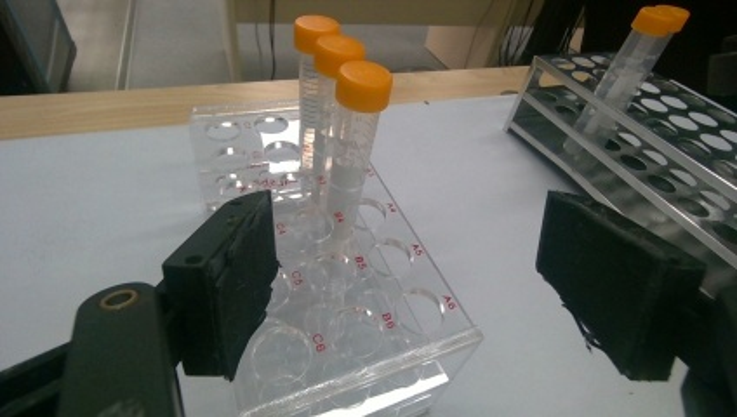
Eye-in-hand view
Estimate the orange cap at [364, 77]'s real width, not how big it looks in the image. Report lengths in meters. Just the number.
0.019
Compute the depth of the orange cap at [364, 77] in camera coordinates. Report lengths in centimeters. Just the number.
13.5
